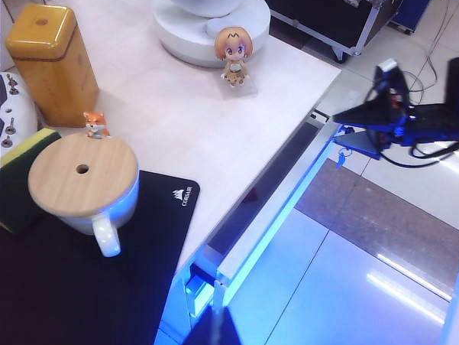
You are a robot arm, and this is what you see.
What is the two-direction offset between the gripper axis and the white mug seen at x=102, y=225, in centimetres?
Left 13.6 centimetres, down 12.8 centimetres

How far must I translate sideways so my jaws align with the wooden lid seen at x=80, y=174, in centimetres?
Left 16.6 centimetres

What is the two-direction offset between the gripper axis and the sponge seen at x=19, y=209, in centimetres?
Left 24.5 centimetres, down 14.0 centimetres

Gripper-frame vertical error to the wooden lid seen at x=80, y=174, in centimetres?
Down 9.3 centimetres

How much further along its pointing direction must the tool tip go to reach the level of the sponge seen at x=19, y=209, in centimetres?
24.5 centimetres

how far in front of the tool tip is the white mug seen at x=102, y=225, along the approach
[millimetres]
205 millimetres

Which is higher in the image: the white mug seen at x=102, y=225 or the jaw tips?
The white mug seen at x=102, y=225

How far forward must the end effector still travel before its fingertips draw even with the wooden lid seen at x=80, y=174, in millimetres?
242 millimetres

